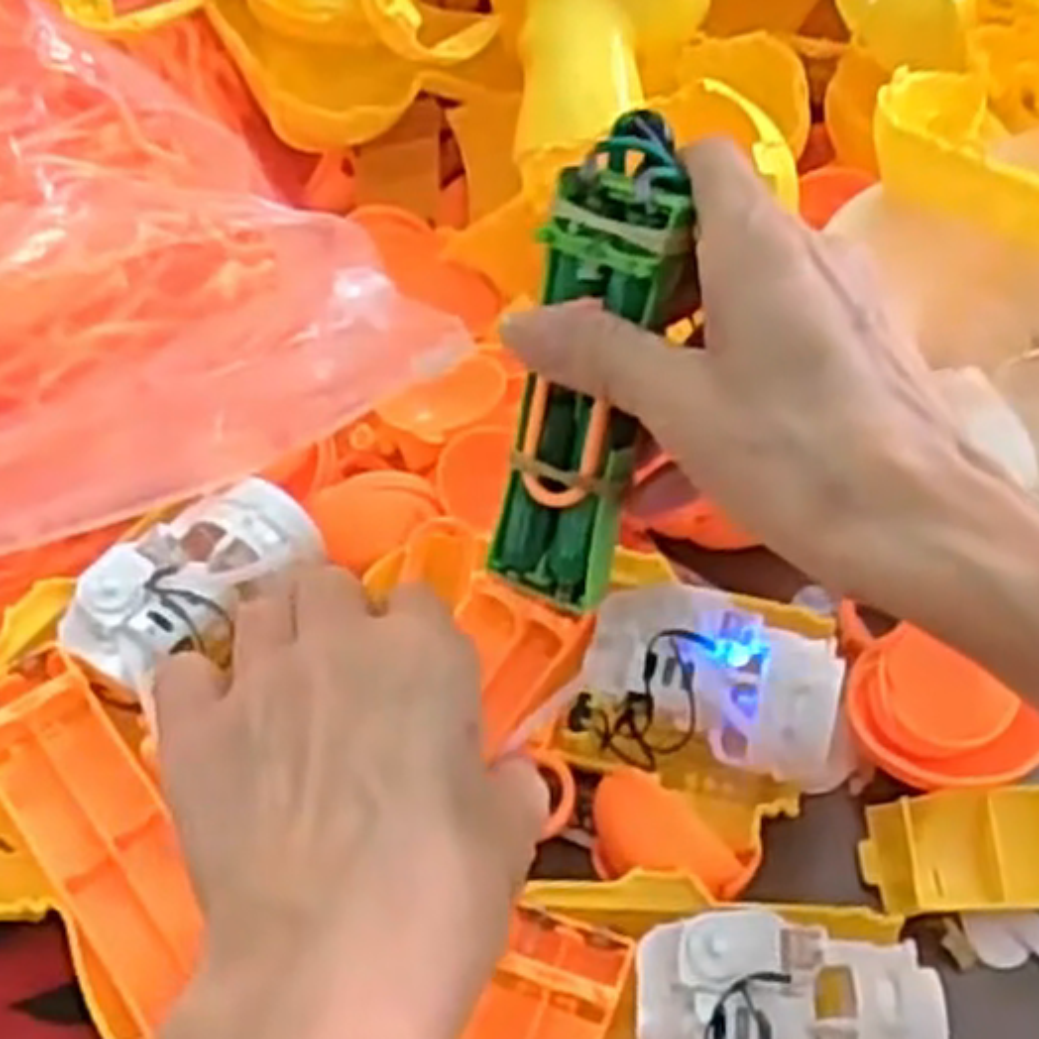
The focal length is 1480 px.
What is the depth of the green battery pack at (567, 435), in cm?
36.9
